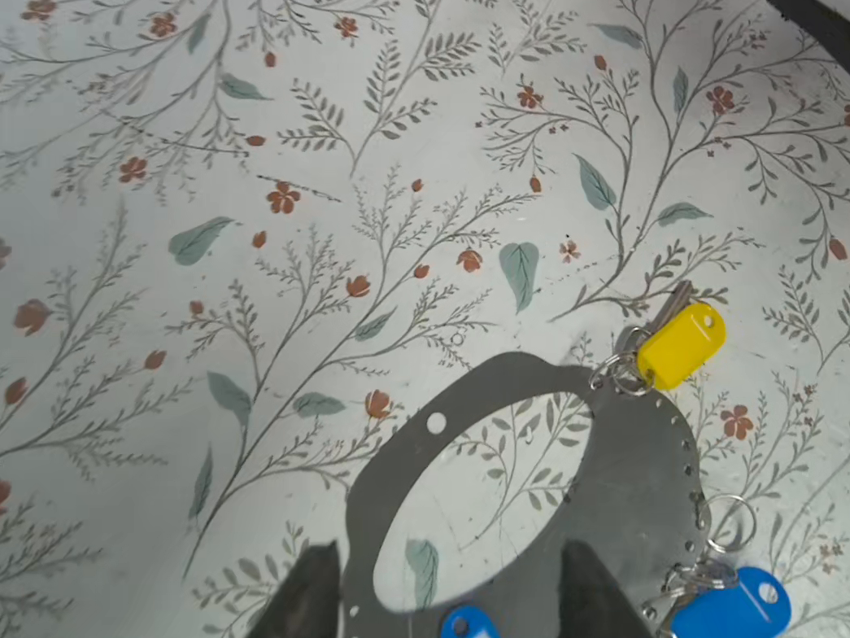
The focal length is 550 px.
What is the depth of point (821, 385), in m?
0.251
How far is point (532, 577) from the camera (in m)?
0.223
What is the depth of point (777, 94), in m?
0.306
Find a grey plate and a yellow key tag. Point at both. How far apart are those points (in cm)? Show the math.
Grey plate: pixel (631, 504), depth ≈ 23.1 cm
Yellow key tag: pixel (690, 338), depth ≈ 25.4 cm
Gap across the image ≈ 7.2 cm
Depth gap = 25.4 - 23.1 = 2.3 cm
Total distance = √(gap across the image² + depth gap²) = √(7.2² + 2.3²) = 7.6 cm
